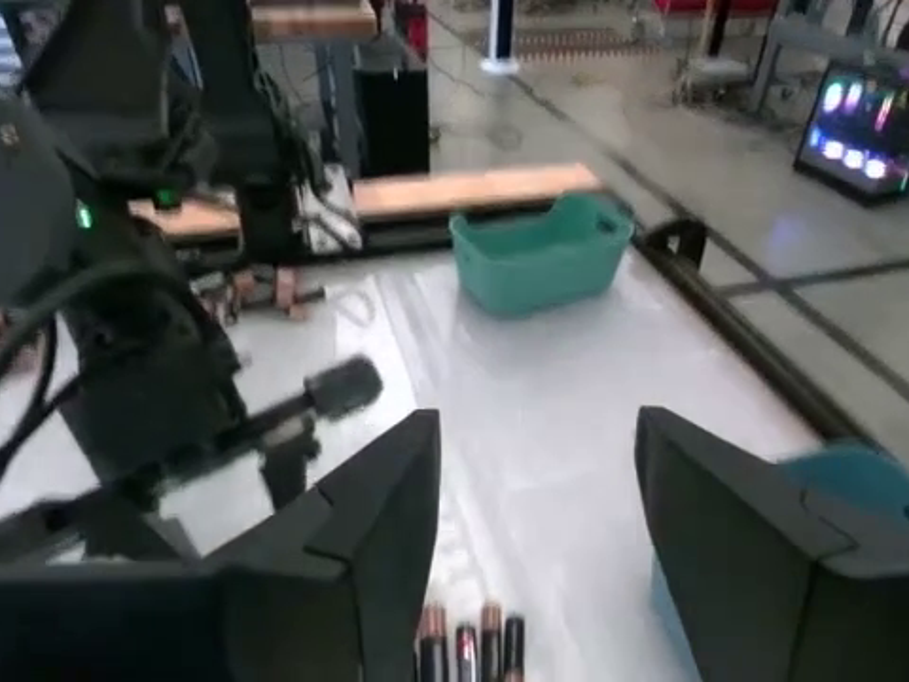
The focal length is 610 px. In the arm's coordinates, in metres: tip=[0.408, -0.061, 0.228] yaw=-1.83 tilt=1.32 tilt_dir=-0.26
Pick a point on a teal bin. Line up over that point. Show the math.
Teal bin: pixel (536, 262)
Spot straight below the gripper: below the image
Gap right in the image ~ 0.033 m
Gap up in the image ~ 0.382 m
Image right, in the arm's axes = (cos(yaw), sin(yaw)) = (cos(-1.83), sin(-1.83)) = (-0.256, -0.967)
Image up, in the arm's axes = (-sin(yaw), cos(yaw)) = (0.967, -0.256)
Move = gap right * image right + gap up * image up = 0.033 * (-0.256, -0.967) + 0.382 * (0.967, -0.256) = (0.361, -0.130) m
Target = tip + move = (0.408, -0.061) + (0.361, -0.130) = (0.769, -0.191) m
Length of the move = sqrt(0.361**2 + (-0.130)**2) = 0.384 m
Lined up before the move (within 0.02 m)? 0.384 >= 0.02, so no
